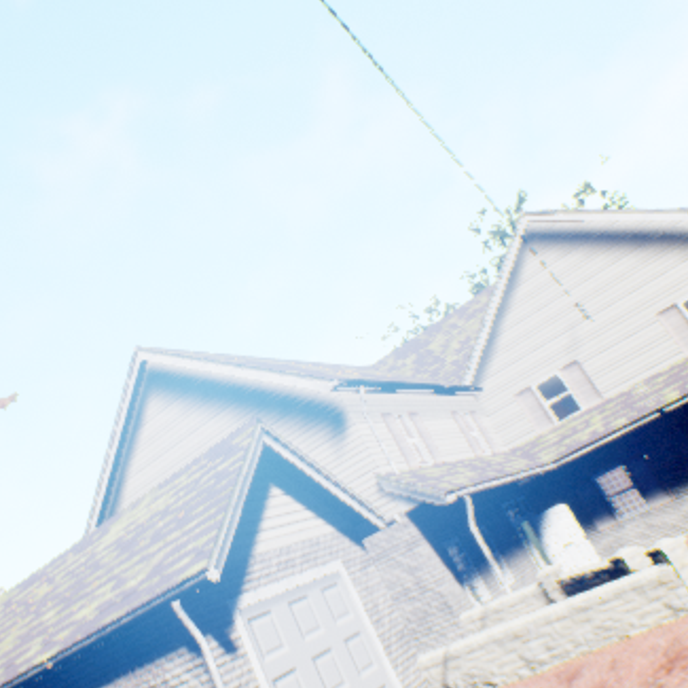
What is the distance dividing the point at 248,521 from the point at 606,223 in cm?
1782

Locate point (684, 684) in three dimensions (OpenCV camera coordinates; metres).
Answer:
(4.16, 4.32, 9.41)

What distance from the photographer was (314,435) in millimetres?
17465

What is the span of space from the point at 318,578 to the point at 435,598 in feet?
14.7

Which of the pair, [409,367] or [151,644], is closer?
[151,644]

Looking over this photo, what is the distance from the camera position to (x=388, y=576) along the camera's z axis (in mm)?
16269

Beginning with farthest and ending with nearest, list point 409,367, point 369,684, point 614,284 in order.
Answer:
1. point 409,367
2. point 614,284
3. point 369,684

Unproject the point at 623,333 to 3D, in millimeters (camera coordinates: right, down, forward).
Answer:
(8716, -274, 23926)

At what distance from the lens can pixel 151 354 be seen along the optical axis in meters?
19.7

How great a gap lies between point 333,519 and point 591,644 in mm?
4765

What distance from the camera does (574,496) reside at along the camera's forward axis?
79.4 ft

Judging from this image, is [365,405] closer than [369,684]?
No

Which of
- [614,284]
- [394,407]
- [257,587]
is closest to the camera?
[257,587]

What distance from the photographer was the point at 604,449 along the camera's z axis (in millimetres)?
23910

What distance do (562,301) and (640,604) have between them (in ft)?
47.9

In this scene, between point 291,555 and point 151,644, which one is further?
point 291,555

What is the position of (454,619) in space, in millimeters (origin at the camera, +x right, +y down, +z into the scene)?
(2262, 6092, 15498)

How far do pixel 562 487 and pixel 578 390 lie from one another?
332 cm

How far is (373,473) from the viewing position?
647 inches

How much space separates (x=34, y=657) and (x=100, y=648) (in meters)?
1.66

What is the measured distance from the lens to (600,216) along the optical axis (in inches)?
949

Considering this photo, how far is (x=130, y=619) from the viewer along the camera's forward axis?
9546 mm

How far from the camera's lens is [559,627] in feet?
39.7
